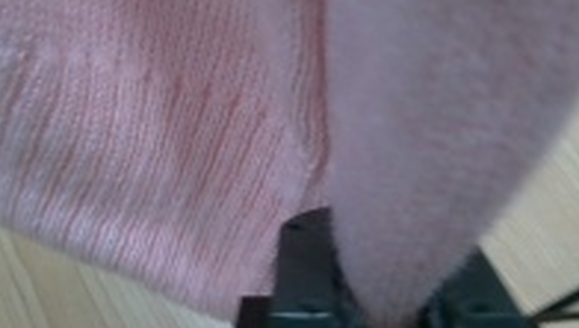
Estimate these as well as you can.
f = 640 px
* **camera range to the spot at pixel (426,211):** 7.7 centimetres.
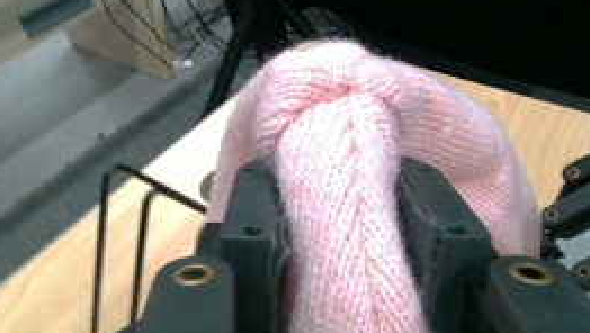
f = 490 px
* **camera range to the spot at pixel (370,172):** 9.0 centimetres.
